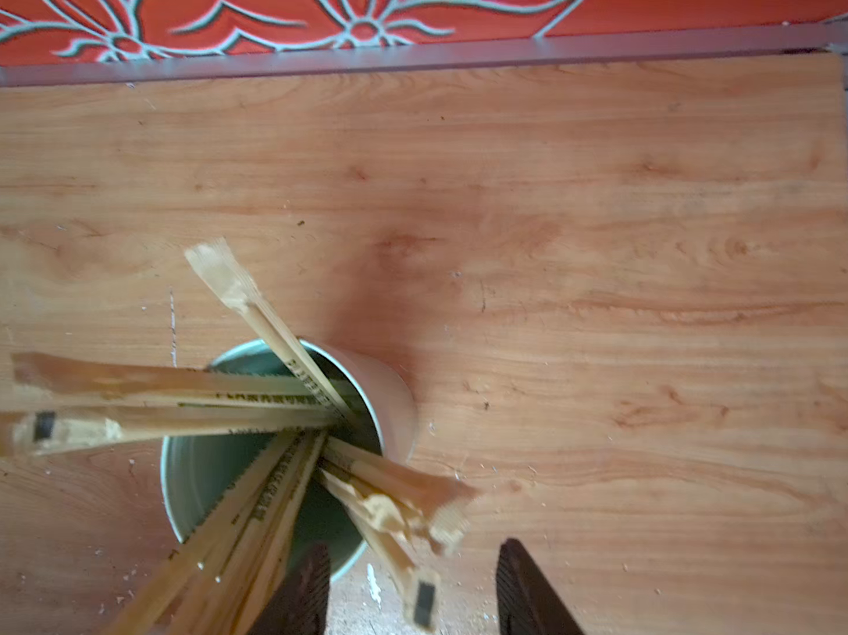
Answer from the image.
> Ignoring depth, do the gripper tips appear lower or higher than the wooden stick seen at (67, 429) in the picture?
Lower.
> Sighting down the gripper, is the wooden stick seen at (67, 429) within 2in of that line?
No.
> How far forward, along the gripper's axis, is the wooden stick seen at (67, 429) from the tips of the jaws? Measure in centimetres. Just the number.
4.5
